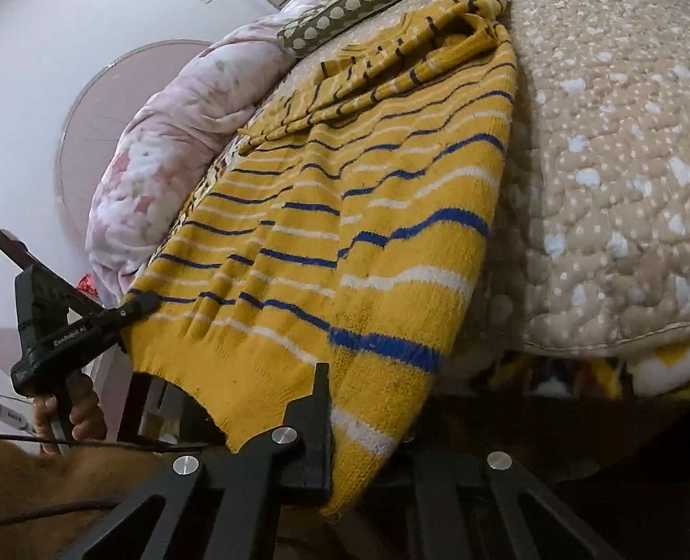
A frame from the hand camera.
The surface at (397, 435) sits 7 cm from the camera.
Of the surface at (496, 227) and the surface at (303, 17), the one farther from the camera is the surface at (303, 17).
Between the surface at (433, 260) and the surface at (294, 230), the distance is 13 cm.
From the look of it, the surface at (294, 230) is 20 cm from the camera.
The surface at (433, 260) lies at roughly 9 cm from the camera.
Comparing how far the surface at (502, 256) and the surface at (134, 301) are from the camera, the nearer is the surface at (502, 256).
